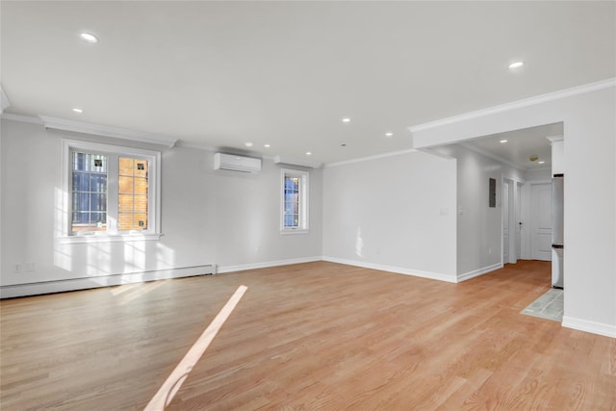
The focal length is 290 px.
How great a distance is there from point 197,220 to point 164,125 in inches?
75.3

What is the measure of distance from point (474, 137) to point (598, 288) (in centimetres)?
207

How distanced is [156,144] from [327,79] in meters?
3.70

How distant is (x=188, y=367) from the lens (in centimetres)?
224

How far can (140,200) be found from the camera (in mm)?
5109

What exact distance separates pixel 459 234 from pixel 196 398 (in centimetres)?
485

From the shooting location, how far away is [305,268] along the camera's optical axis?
6578 mm

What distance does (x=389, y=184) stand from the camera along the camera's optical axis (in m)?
6.32

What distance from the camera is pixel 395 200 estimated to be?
6195mm

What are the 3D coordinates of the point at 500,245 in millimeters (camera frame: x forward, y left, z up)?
(6680, -4401, -922)

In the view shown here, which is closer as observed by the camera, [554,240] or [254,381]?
[254,381]

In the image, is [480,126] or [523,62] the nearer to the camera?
[523,62]

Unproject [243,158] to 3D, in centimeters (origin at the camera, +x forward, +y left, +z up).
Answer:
(605, 132, 97)

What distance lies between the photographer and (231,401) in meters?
1.83

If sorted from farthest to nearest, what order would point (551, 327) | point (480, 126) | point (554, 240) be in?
point (554, 240), point (480, 126), point (551, 327)

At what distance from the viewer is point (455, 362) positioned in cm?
236

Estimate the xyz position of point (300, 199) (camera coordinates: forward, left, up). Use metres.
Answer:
(7.56, 0.19, 0.15)

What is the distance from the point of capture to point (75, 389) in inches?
77.1

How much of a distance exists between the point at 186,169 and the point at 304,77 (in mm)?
3553

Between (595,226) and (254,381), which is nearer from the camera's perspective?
(254,381)

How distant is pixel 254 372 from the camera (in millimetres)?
2189

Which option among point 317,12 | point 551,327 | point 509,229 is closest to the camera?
point 317,12

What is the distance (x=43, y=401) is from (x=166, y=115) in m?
3.31
